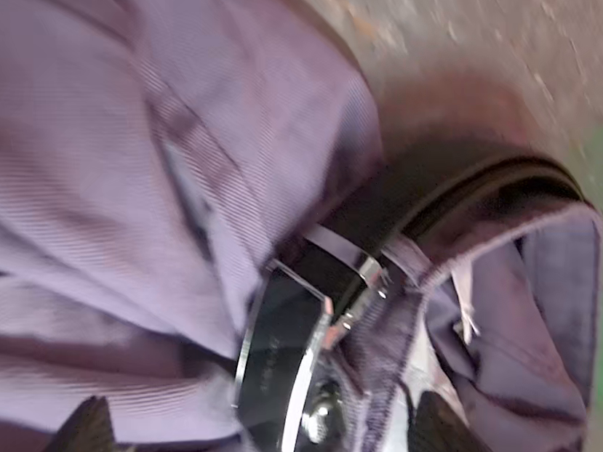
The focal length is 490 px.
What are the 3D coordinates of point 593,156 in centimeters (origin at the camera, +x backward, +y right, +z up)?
(-41.1, 23.4, 5.5)

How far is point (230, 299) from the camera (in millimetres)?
201

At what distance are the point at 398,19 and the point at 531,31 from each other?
0.404ft

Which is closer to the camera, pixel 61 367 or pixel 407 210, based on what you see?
pixel 61 367

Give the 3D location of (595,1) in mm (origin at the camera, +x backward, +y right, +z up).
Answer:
(-353, 213, 154)

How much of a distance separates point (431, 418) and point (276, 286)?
0.114m

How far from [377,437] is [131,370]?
94 millimetres

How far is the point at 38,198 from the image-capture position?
0.138 metres

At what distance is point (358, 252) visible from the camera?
0.199 metres

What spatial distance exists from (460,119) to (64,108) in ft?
0.770

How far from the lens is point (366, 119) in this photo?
235 mm

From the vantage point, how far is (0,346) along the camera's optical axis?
151mm

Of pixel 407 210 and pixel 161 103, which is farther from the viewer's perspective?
pixel 407 210

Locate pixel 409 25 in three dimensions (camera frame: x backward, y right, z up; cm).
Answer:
(-25.4, 5.7, 10.1)

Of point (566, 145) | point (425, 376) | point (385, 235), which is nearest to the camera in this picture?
point (385, 235)

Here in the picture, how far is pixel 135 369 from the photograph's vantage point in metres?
0.183

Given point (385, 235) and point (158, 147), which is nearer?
point (158, 147)

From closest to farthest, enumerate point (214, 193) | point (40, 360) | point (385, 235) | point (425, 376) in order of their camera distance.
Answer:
point (40, 360) < point (214, 193) < point (385, 235) < point (425, 376)

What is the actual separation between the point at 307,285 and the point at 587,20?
30.4 centimetres

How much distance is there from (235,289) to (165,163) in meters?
0.058

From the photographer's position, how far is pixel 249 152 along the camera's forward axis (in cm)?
19.2

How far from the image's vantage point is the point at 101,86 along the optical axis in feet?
0.482

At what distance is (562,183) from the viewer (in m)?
0.262
